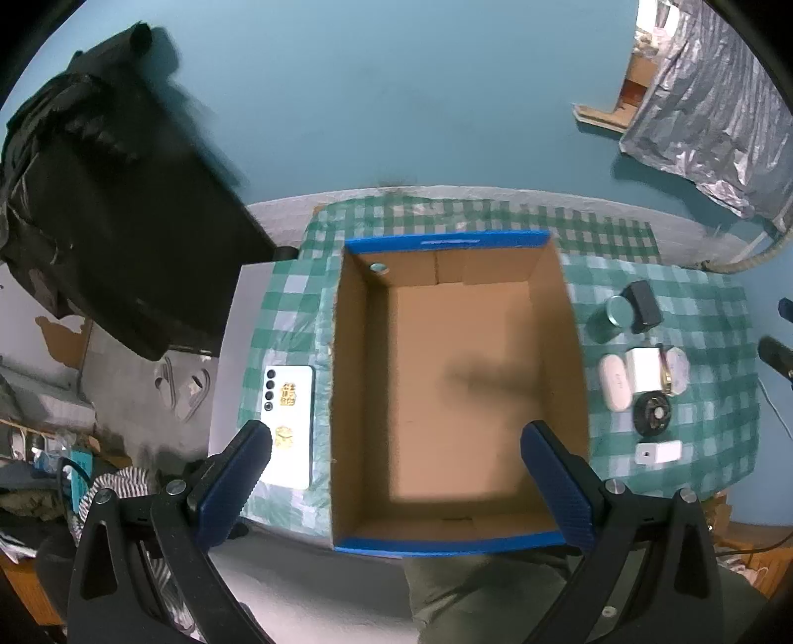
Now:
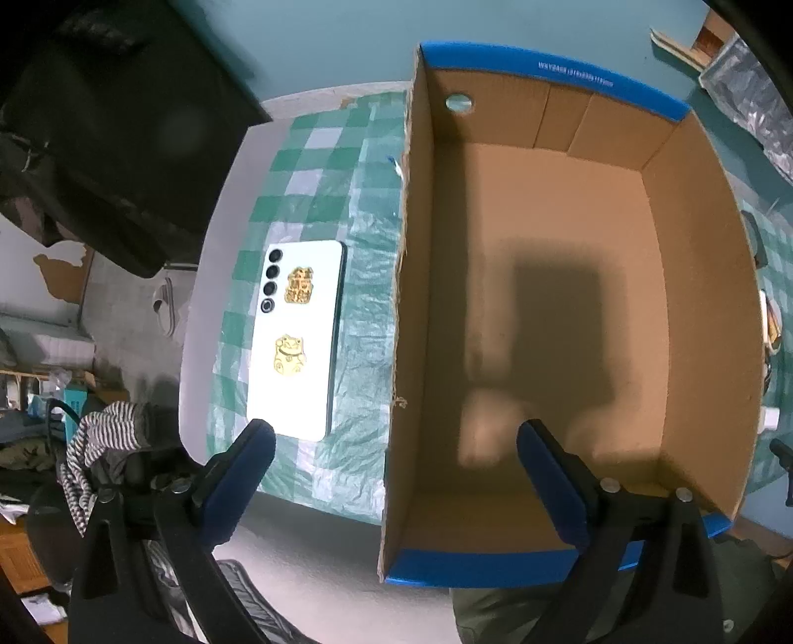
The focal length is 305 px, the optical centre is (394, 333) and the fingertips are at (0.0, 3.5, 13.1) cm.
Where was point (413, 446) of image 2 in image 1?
[356, 487]
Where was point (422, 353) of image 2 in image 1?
[358, 437]
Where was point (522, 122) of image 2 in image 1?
[422, 272]
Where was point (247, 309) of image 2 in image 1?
[255, 407]
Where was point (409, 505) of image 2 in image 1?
[357, 522]
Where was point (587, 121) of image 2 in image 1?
[470, 262]
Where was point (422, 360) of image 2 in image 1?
[358, 440]
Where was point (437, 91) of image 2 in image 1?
[361, 264]
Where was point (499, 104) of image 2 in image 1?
[403, 265]
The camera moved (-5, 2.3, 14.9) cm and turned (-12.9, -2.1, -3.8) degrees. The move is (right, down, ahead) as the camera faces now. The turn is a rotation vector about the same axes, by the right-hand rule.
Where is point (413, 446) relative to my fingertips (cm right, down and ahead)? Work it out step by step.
Same point in image 1: (356, 487)
Lens distortion: too large to triangulate
Estimated depth ≈ 17.7 cm
Right of the camera ≈ 1.2 cm
Down from the camera ≈ 6.9 cm
Offset = (right, down, depth) - fingertips = (1.2, 6.9, 17.7) - (0.0, 3.5, 13.1) = (1.2, 3.4, 4.6) cm
If I closed now, would that point be between the fingertips? no
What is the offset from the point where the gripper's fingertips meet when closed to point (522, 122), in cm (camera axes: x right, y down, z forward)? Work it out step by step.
Same point in image 1: (422, 272)
Lens distortion: too large to triangulate
Estimated depth ≈ 19.1 cm
Right of the camera ≈ 10.6 cm
Down from the camera ≈ -17.5 cm
Offset = (right, down, depth) - fingertips = (10.6, -17.5, 19.1) - (0.0, 3.5, 13.1) = (10.6, -21.0, 6.0) cm
If I closed now, would that point be between the fingertips? no
